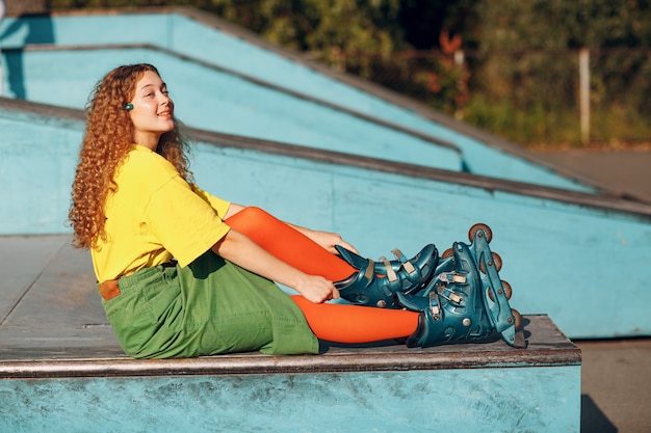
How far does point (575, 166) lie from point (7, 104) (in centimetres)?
874

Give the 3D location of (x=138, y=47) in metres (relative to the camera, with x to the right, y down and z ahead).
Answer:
(-1.53, -1.39, 7.59)

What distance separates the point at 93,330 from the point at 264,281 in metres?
0.81

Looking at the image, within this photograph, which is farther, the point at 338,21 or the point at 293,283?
the point at 338,21

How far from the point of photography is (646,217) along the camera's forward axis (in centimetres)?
521

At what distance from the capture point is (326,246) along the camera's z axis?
3736 millimetres

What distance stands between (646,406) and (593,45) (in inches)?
517

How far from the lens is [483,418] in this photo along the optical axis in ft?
11.0

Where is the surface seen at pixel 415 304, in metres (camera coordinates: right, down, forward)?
(0.33, 0.32, 3.38)

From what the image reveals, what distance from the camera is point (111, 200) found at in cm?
328

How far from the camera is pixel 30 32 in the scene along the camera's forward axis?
973 cm

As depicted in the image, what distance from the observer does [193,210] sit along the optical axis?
10.5ft

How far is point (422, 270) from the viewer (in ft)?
11.4

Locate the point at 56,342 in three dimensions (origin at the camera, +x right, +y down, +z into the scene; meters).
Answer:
(-1.03, 0.48, 3.57)

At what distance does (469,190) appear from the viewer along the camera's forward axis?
201 inches

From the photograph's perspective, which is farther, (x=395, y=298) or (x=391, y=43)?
(x=391, y=43)

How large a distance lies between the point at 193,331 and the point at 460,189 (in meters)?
2.29

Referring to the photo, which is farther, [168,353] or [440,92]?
[440,92]

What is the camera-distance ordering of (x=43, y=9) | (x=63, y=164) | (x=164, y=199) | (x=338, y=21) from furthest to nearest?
1. (x=338, y=21)
2. (x=43, y=9)
3. (x=63, y=164)
4. (x=164, y=199)

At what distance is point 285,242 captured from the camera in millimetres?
3498

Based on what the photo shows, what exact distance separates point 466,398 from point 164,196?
129 cm

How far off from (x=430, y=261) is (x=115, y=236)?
3.78ft

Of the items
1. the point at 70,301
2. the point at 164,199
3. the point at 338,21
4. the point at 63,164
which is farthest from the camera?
the point at 338,21
